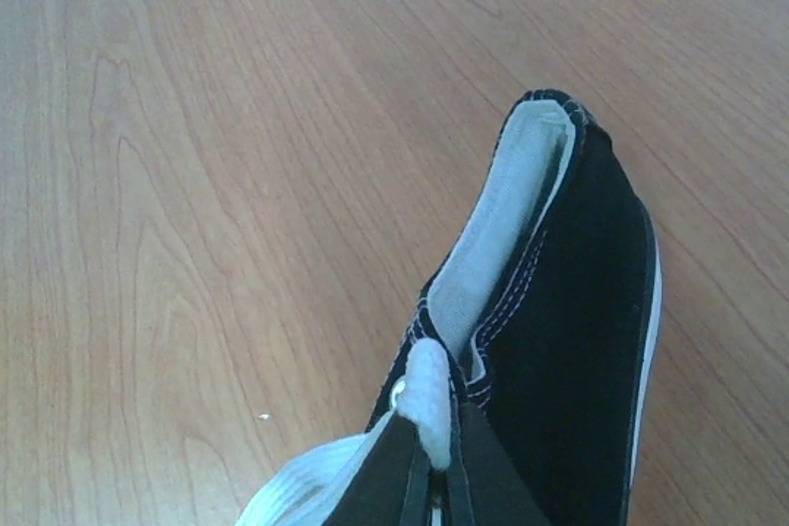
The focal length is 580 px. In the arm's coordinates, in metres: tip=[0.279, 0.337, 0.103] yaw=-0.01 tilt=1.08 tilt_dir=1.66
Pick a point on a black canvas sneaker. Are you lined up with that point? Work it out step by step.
Black canvas sneaker: at (489, 471)
Going straight down, the gripper lands at: (435, 435)
Gap right in the image ≈ 0.011 m
Gap up in the image ≈ -0.012 m
Image right, in the arm's axes = (cos(yaw), sin(yaw)) = (cos(-0.01), sin(-0.01)) = (1.000, -0.010)
Image up, in the arm's axes = (-sin(yaw), cos(yaw)) = (0.010, 1.000)
Move = gap right * image right + gap up * image up = 0.011 * (1.000, -0.010) + (-0.012) * (0.010, 1.000) = (0.011, -0.012) m
Goal = tip + move = (0.279, 0.337) + (0.011, -0.012) = (0.290, 0.325) m
Distance to move = sqrt(0.011^2 + (-0.012)^2) = 0.016 m
Lined up (within 0.02 m)? 0.016 < 0.02, so yes
